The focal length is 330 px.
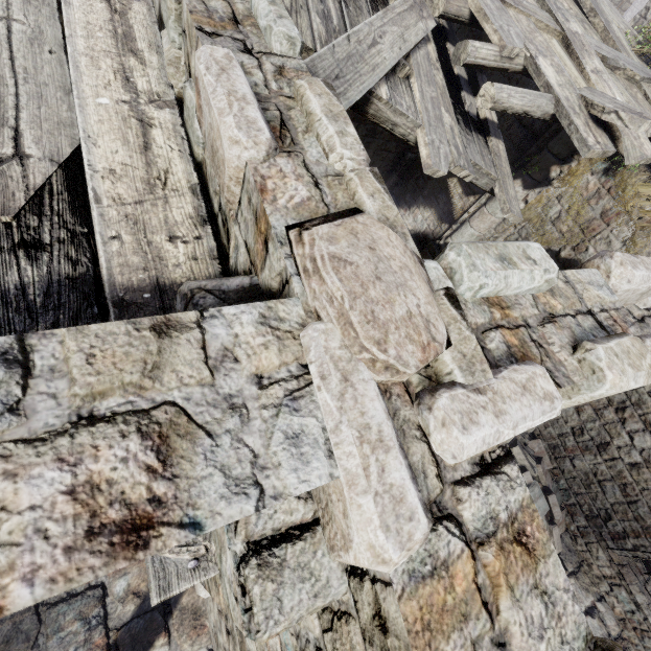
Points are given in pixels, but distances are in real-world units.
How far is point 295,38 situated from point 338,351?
1.99 meters

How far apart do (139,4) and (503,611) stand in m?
3.90

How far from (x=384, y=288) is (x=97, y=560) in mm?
1031

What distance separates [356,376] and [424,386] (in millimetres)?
294

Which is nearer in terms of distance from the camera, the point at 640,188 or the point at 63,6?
the point at 63,6

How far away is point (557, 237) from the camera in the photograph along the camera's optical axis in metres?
8.97

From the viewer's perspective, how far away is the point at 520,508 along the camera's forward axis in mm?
1117

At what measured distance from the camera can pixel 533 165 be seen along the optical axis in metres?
8.59

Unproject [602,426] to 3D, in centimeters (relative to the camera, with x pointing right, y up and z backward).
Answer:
(716, -262, -861)

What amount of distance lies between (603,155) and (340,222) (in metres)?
5.78

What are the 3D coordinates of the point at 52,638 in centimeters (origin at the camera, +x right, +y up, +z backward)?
(-419, -482, -515)

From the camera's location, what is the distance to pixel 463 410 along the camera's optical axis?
1099 millimetres

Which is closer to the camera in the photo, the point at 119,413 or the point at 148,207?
the point at 119,413

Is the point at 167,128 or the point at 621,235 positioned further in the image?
the point at 621,235

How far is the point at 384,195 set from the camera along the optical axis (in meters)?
1.54

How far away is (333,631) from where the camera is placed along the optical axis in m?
1.27

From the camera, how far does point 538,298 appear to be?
5.63 ft

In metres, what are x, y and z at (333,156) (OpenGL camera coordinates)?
(0.04, 0.81, -1.60)

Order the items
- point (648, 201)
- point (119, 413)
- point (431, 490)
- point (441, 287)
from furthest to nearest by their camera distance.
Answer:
1. point (648, 201)
2. point (441, 287)
3. point (431, 490)
4. point (119, 413)

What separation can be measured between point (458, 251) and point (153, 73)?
7.53 feet

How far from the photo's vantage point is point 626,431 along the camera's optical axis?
8.19m

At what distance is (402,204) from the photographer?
13.9 m

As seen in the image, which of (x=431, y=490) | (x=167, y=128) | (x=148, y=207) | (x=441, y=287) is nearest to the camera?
(x=431, y=490)
